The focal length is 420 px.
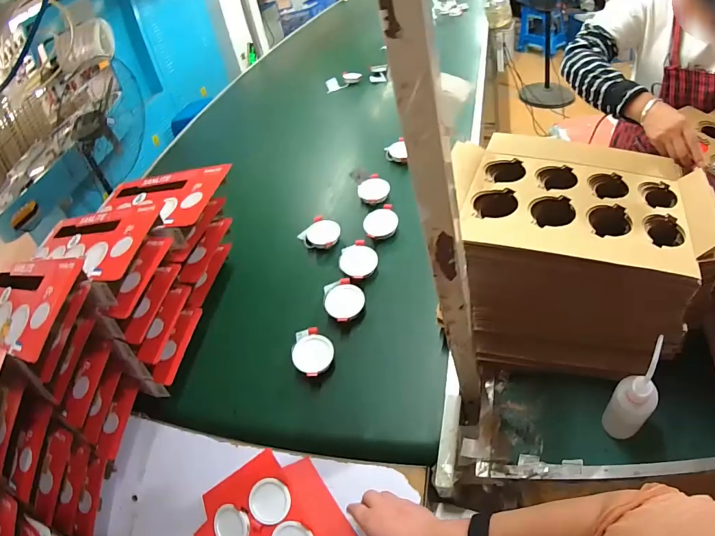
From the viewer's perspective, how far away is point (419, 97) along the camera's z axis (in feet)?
0.907

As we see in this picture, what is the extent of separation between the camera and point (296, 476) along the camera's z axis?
0.577 meters

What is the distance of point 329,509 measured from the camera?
0.522 meters

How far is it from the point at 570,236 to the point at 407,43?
32.2 cm

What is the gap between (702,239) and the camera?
1.332ft

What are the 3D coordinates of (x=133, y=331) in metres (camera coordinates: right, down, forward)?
(-0.412, 0.106, 0.675)

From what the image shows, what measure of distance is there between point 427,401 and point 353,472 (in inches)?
6.24

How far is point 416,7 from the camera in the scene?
232 millimetres

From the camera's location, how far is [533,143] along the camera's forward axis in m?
0.616

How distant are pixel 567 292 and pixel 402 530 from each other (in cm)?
34.5

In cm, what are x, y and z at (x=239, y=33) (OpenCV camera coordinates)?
(-128.9, -222.5, 356.1)

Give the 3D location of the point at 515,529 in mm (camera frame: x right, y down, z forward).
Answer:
(137, 257, 331)

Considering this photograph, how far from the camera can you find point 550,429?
54.0cm

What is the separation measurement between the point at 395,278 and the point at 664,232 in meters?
0.498

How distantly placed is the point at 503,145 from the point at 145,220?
2.047 feet

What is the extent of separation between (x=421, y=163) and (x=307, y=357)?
1.555ft

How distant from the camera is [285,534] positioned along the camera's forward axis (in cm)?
51.2

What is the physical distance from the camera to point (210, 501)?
0.593m
